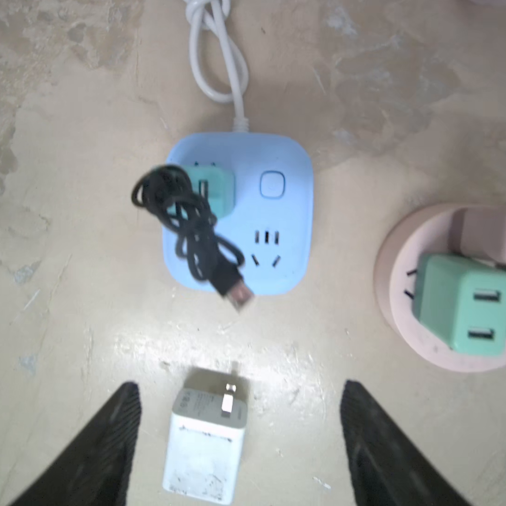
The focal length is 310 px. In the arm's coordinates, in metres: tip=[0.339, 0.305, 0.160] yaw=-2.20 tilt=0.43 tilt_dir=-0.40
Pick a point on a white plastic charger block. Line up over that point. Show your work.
White plastic charger block: at (203, 454)
Going straight down, the gripper lands at: (257, 289)
Error right in the picture: about -0.037 m
Error up in the picture: about -0.104 m
Picture right, in the arm's axes = (cos(yaw), sin(yaw)) = (cos(-2.20), sin(-2.20)) = (-0.589, -0.808)
Picture up, in the arm's axes = (-sin(yaw), cos(yaw)) = (0.808, -0.589)
Move = error right * picture right + error up * picture up = -0.037 * (-0.589, -0.808) + (-0.104) * (0.808, -0.589) = (-0.062, 0.091) m
New position = tip + move = (0.339, 0.305) + (-0.062, 0.091) = (0.277, 0.396) m
Length of the move = sqrt((-0.062)^2 + 0.091^2) = 0.110 m
Lined up already (within 0.02 m)? 0.110 >= 0.02, so no
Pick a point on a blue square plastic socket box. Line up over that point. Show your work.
Blue square plastic socket box: at (286, 223)
Going straight down, the gripper lands at: (257, 289)
Error right in the picture: about 0.020 m
Error up in the picture: about 0.048 m
Picture right, in the arm's axes = (cos(yaw), sin(yaw)) = (cos(-2.20), sin(-2.20)) = (-0.589, -0.808)
Picture up, in the arm's axes = (-sin(yaw), cos(yaw)) = (0.808, -0.589)
Move = error right * picture right + error up * picture up = 0.020 * (-0.589, -0.808) + 0.048 * (0.808, -0.589) = (0.027, -0.044) m
New position = tip + move = (0.339, 0.305) + (0.027, -0.044) = (0.366, 0.261) m
Length of the move = sqrt(0.027^2 + (-0.044)^2) = 0.052 m
Lined up already (within 0.02 m)? 0.052 >= 0.02, so no
